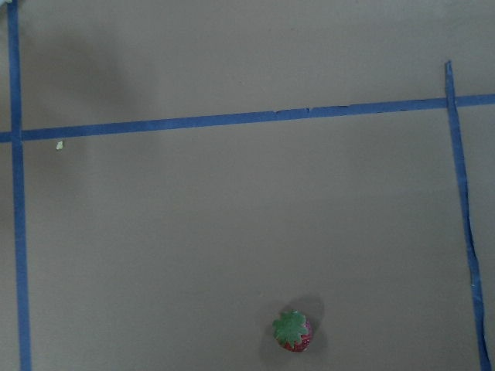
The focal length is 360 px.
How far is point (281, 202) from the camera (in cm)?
32.2
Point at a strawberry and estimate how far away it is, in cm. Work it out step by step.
Location: (292, 334)
Edges: (274, 331), (312, 331)
Size in pixels = 312 - 274 = 38 px
Actual size ≈ 3.0 cm
Distance = focal length * actual size / size in pixels = 360 * 3.0 / 38 = 28.4 cm
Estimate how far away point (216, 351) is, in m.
0.312
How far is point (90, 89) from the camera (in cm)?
32.5
